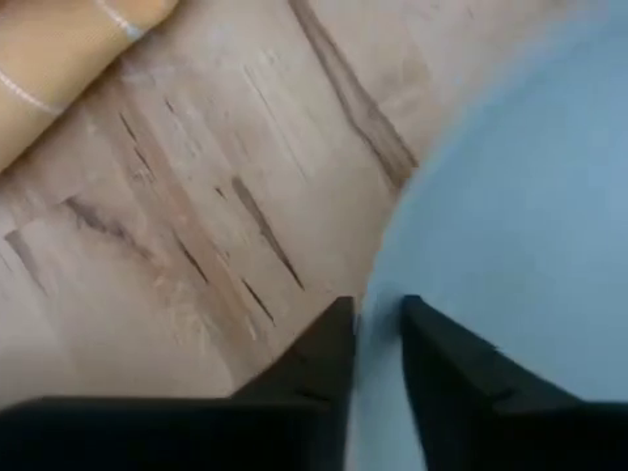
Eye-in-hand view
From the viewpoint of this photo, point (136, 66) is 121 millimetres away.
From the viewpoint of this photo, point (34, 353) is 136 millimetres away.
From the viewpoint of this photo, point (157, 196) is 125 millimetres away.
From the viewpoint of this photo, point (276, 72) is 116 millimetres away.
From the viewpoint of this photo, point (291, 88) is 116 millimetres away.
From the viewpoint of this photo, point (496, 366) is 66 millimetres away.
